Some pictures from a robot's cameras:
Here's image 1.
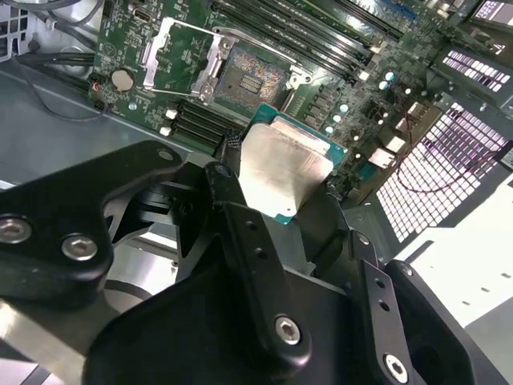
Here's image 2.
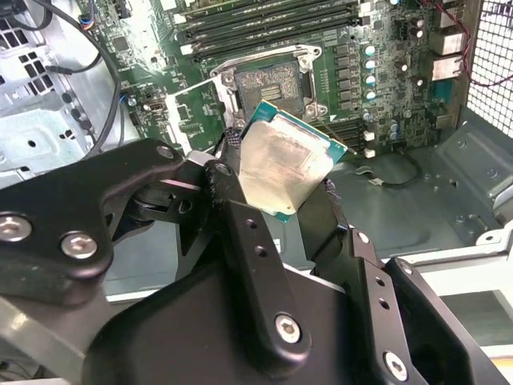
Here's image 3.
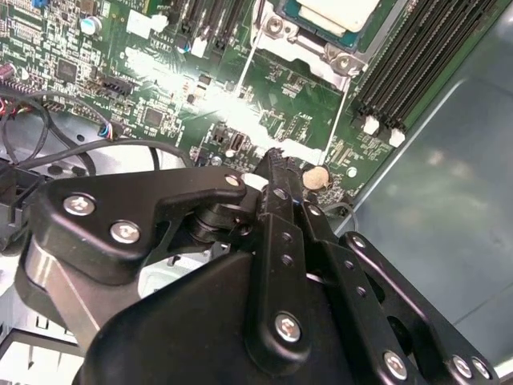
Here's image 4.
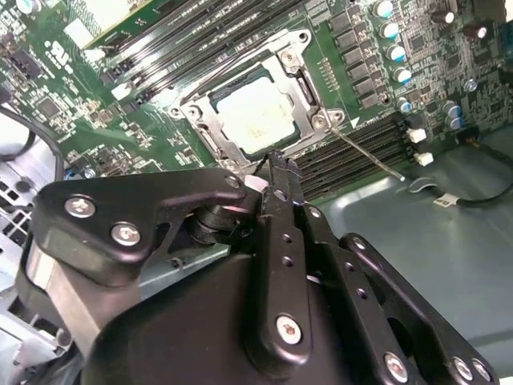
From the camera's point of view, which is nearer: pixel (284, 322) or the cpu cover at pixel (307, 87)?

Pixel (284, 322)

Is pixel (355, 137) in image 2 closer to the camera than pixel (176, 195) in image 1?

No

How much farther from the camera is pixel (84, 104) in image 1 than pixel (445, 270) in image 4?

15.0cm

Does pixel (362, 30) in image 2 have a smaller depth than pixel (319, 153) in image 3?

No

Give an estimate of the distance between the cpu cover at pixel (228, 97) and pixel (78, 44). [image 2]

Roughly 14.8cm

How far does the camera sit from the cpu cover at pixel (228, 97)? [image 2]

Roughly 29.9cm

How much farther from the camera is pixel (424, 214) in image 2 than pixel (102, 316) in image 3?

20.0cm

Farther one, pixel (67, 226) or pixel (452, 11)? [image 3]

Pixel (452, 11)

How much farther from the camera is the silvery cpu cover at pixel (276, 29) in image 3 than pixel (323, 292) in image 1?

9.3cm

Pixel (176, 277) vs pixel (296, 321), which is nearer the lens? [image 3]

Pixel (296, 321)

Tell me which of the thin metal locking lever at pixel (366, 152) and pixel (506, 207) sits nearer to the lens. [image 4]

Pixel (506, 207)

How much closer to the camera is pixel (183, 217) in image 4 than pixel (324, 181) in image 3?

14.0cm

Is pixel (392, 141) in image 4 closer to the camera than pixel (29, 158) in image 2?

Yes

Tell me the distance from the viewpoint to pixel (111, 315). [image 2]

Roughly 6.1cm

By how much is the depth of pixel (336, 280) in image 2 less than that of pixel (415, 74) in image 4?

9.4cm

